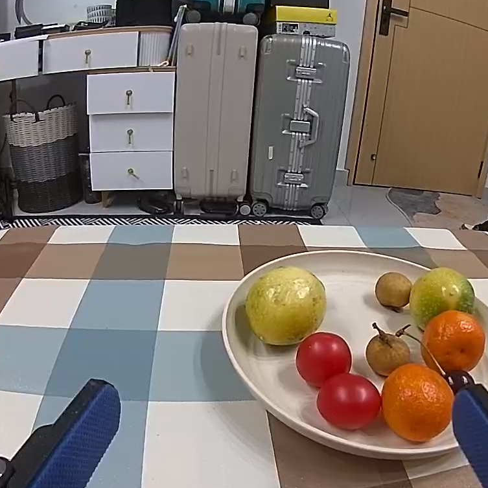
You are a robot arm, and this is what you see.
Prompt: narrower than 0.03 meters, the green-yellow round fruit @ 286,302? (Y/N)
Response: N

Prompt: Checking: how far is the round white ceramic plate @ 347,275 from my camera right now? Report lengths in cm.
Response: 32.4 centimeters

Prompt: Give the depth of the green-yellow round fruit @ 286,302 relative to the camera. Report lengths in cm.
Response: 22.6 centimeters

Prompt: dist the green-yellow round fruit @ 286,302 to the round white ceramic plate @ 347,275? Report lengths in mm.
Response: 111 millimeters

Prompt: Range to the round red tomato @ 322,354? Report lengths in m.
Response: 0.210 meters

